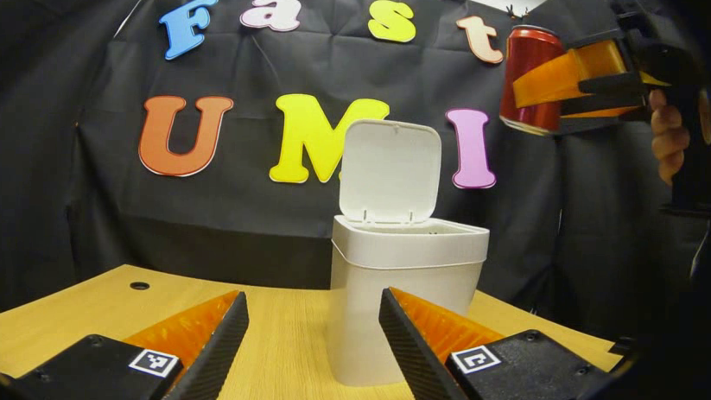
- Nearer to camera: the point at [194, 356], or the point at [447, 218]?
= point at [194, 356]
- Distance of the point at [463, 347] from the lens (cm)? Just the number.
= 8.9
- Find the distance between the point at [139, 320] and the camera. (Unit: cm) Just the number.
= 35.2
